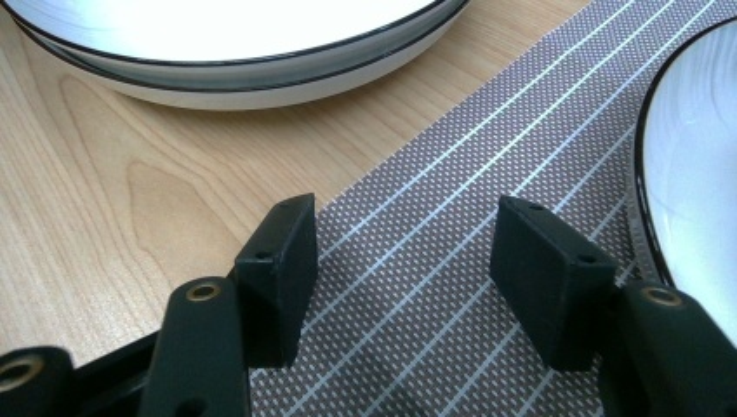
From where the picture was taken, the point at column 571, row 33 is about 16 centimeters away.
The photo places the point at column 338, row 122 at a depth of 14 centimeters.
Between the point at column 19, row 315 and the point at column 590, row 308, the greater distance from the camera belongs to the point at column 19, row 315.
Relative to the camera, the point at column 397, row 310 sits at a depth of 10 centimeters.
